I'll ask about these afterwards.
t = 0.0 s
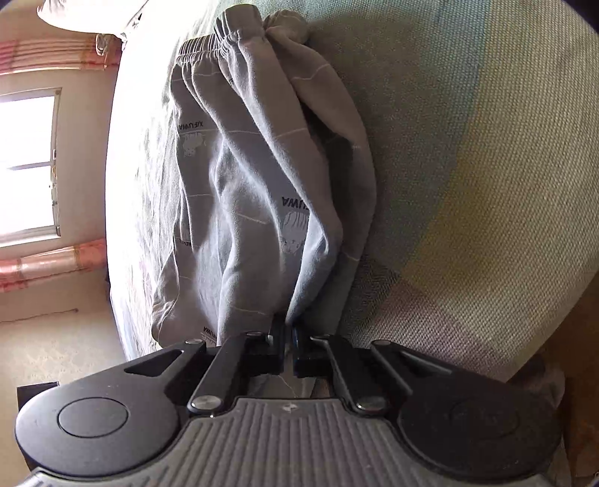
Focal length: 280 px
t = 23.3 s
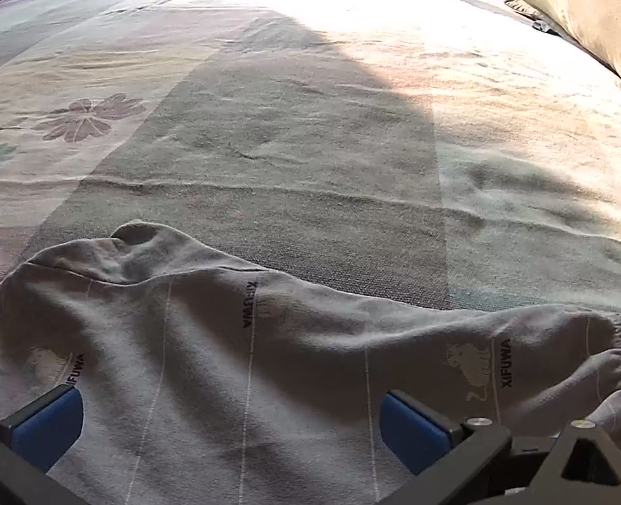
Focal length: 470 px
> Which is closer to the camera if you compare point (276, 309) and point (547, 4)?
point (276, 309)
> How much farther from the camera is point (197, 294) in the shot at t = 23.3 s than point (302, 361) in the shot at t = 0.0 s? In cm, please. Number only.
11.4
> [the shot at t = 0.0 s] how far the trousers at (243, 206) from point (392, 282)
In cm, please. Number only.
8.1
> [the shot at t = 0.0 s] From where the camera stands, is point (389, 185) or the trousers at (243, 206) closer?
point (389, 185)
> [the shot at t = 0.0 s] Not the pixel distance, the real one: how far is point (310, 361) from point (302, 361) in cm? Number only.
0.3
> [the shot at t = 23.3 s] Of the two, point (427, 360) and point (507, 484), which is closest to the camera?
point (507, 484)
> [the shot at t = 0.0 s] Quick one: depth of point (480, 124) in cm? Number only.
6.9
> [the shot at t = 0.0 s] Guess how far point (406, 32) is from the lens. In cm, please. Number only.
7.6
